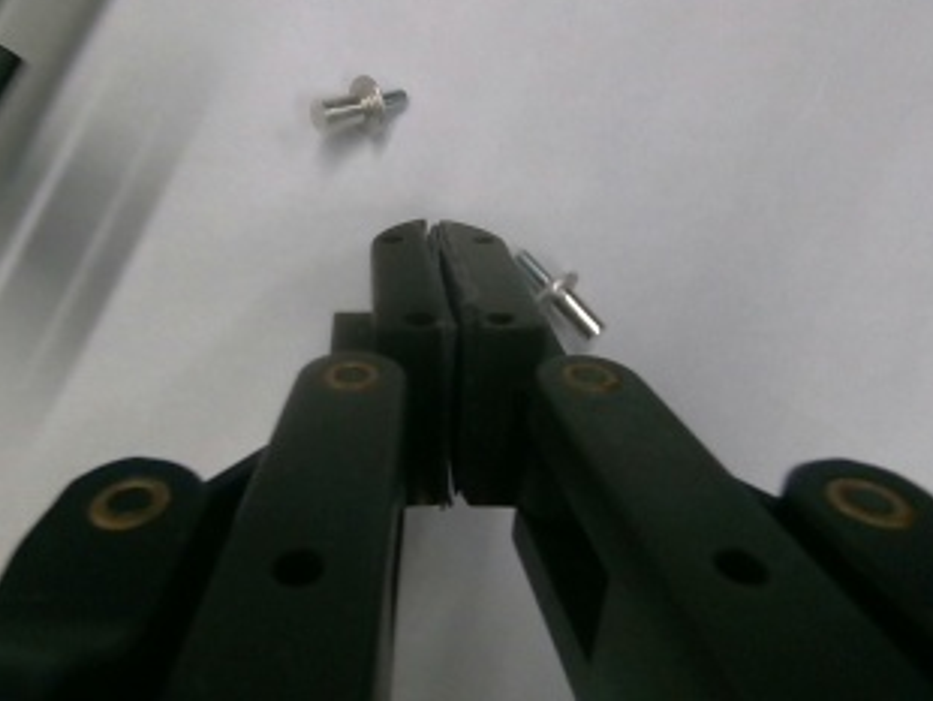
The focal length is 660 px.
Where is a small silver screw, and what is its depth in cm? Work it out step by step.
Position in the image: (359, 109)
Endpoints: (314, 103), (407, 103)
Size in the image = 407 - 314 = 93 px
Real size ≈ 1.6 cm
Distance from the camera = focal length * real size / size in the image = 660 * 1.6 / 93 = 11.4 cm
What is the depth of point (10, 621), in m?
0.050
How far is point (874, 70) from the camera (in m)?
0.118
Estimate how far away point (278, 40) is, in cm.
11.0
